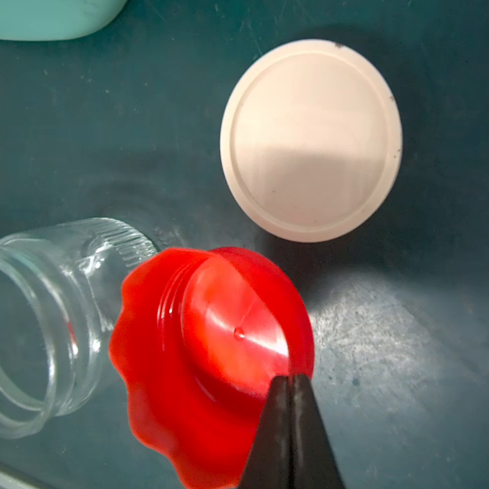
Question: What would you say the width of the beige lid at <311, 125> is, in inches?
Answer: 3.2 in

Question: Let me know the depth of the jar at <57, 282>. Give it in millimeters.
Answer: 143 mm

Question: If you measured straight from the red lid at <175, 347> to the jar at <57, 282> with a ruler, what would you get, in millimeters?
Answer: 61 mm

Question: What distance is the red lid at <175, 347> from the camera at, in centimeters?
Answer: 12.9 cm

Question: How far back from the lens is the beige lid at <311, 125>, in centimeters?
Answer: 14.5 cm

